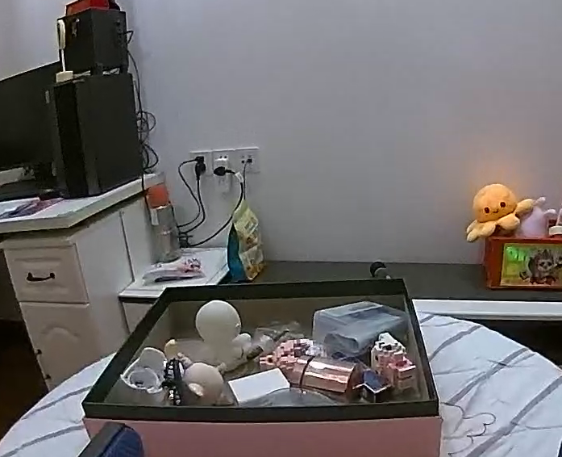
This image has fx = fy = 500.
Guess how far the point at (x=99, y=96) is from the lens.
Around 146.0 cm.
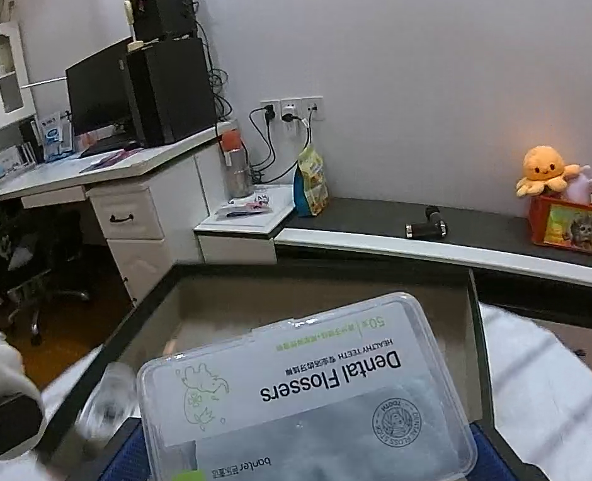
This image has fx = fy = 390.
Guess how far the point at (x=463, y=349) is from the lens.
Around 28.7 cm.
